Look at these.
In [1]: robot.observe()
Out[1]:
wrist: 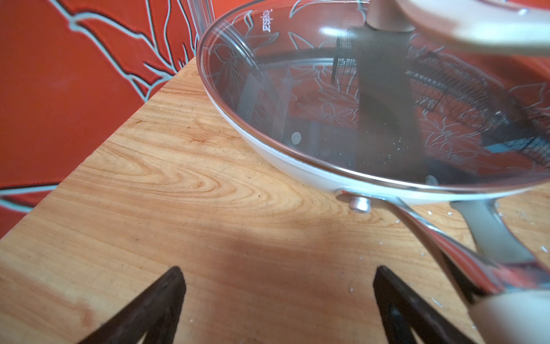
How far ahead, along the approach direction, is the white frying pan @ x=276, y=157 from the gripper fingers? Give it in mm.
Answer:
32
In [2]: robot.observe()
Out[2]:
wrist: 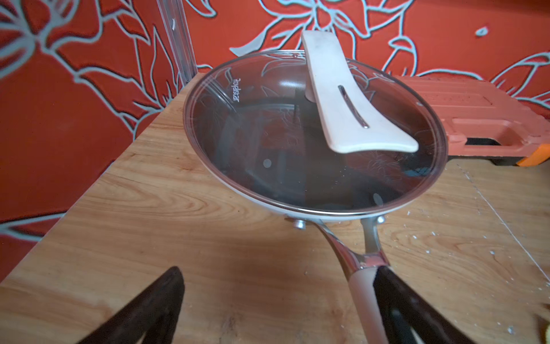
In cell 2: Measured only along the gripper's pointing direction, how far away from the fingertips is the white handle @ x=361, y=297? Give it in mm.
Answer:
8
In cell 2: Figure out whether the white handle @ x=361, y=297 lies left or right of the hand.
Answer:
right
